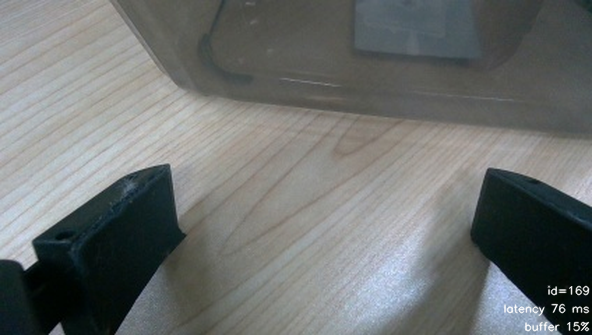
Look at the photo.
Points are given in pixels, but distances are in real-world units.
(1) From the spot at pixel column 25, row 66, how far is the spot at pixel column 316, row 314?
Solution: It comes to 0.149m.
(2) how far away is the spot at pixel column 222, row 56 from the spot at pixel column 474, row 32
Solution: It comes to 0.111m.
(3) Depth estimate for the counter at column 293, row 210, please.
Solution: About 0.101m from the camera.
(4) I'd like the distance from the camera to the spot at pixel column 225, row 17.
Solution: Close to 0.136m.
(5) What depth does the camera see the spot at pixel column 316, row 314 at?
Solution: Roughly 0.088m.
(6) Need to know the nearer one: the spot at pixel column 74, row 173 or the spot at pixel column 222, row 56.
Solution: The spot at pixel column 74, row 173 sits closer.
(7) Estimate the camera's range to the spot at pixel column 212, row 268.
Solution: 0.093m or so.
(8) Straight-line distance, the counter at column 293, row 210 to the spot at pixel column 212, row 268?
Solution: About 0.031m, straight-line.
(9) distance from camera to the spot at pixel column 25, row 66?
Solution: 0.124m.
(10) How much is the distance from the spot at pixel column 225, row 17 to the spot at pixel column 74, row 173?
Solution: 0.089m
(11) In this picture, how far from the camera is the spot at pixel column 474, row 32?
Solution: About 0.133m.
